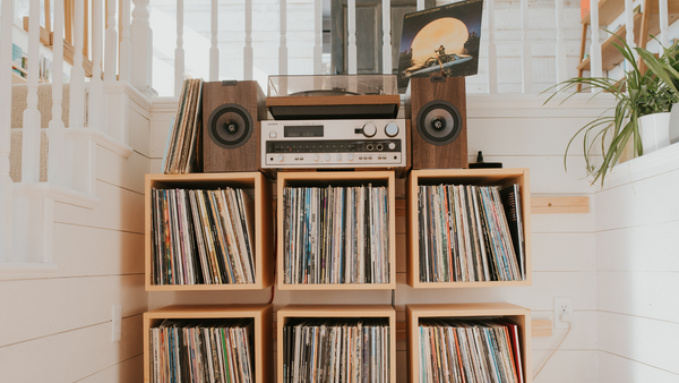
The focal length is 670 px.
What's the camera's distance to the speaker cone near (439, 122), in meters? Maybe 2.127 meters.
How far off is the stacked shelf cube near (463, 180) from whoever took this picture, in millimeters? Somewhere near 2289 millimeters.
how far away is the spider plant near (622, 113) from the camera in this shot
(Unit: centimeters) I'd say 216.7 centimeters.
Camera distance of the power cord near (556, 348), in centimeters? Around 235.3 centimeters.
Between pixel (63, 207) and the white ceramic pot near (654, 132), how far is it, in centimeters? Best guess: 175.5 centimeters.
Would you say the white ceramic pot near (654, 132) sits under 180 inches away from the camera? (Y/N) Y
